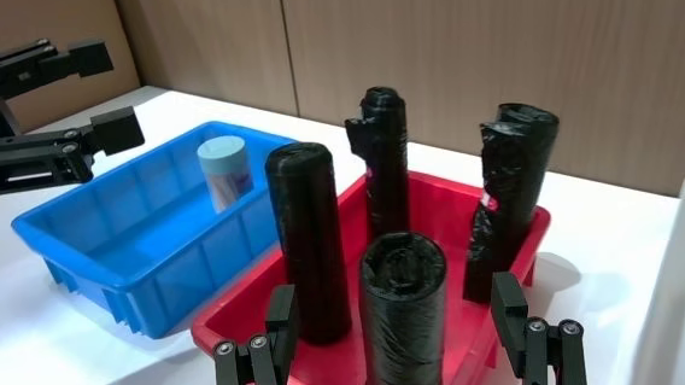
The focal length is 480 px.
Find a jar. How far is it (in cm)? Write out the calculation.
Location: (226, 170)
Edges: (206, 178), (249, 163)
Span in the image = √((249 − 206)² + (178 − 163)²) = 46 px
Actual span ≈ 4.7 cm
Depth = focal length × actual span / span in the image = 480 × 4.7 / 46 = 49.0 cm
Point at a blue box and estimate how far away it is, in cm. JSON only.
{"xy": [110, 234], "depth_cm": 49.8}
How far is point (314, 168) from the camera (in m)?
0.306
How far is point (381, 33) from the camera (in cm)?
62.2
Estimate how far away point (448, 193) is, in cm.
44.2
